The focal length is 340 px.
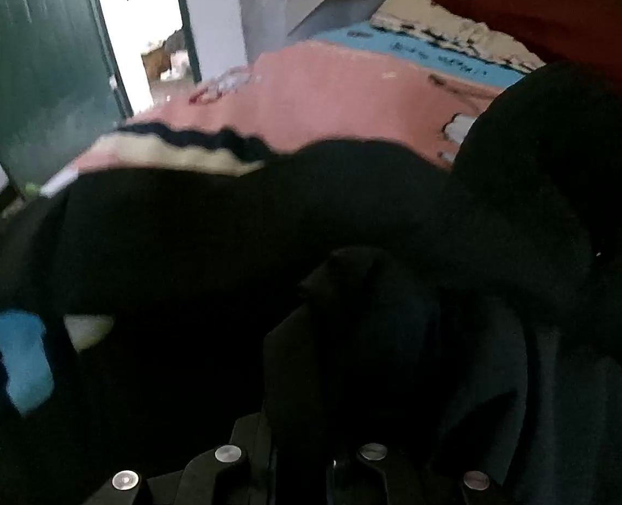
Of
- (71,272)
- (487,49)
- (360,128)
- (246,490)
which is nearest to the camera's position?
(246,490)

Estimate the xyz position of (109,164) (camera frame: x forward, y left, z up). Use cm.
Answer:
(34.8, 24.2, 11.6)

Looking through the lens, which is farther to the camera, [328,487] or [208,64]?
[208,64]

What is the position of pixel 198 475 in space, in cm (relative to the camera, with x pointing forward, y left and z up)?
(6.0, 2.6, -4.9)

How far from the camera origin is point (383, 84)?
51.0 cm

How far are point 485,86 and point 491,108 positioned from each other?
482 millimetres

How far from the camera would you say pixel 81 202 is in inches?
7.12

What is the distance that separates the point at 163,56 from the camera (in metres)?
2.20

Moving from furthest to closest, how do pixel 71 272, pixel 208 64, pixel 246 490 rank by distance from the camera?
pixel 208 64
pixel 71 272
pixel 246 490

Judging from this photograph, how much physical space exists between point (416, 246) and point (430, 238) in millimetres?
12

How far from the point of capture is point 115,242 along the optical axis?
16.6cm

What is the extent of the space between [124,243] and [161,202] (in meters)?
0.03

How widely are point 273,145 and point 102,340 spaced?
0.24 m

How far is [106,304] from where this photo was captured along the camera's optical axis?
0.521 feet

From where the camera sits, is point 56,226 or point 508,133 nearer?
point 56,226

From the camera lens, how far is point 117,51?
4.681 feet

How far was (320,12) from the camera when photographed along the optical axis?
1.05 metres

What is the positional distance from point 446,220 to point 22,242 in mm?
290

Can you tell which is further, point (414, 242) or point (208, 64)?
point (208, 64)

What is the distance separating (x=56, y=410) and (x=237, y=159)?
25.6 cm

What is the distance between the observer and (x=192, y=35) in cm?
102.9

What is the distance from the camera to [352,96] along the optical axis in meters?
0.46

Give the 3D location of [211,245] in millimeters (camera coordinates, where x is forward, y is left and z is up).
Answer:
(173, 52, 5)
